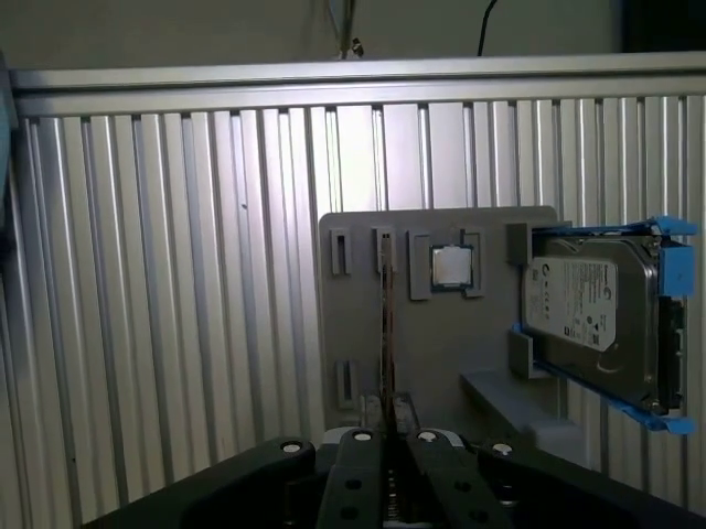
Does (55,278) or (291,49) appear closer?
(55,278)

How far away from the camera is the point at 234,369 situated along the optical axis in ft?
1.216

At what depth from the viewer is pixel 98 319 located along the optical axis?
0.359 meters

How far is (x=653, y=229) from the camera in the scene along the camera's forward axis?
233 millimetres

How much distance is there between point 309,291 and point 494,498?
0.299 metres

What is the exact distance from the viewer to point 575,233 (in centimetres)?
29.9

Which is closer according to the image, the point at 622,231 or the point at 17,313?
the point at 622,231

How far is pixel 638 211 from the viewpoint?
391 millimetres

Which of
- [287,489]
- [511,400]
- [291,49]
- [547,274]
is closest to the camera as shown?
[287,489]

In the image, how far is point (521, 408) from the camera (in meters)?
0.292

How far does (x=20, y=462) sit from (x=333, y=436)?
0.388 meters

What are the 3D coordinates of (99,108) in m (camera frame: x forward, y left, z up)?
(0.348, 0.205, 0.130)

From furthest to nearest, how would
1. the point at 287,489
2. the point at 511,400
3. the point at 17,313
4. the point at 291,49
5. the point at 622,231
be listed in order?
the point at 291,49 → the point at 17,313 → the point at 511,400 → the point at 622,231 → the point at 287,489

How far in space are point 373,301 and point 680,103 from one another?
33.1 cm

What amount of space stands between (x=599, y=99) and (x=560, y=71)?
45 millimetres

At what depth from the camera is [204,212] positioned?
1.182 feet

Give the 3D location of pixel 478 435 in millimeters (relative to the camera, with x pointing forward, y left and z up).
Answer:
(384, -110, -147)

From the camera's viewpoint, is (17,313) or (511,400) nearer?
(511,400)

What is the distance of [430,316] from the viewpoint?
1.224 feet

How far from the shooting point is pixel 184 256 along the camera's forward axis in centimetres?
36.1

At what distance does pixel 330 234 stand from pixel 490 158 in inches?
6.07

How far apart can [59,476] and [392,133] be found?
406 mm

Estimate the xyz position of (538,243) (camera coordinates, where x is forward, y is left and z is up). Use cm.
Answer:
(34.2, -14.5, 2.1)
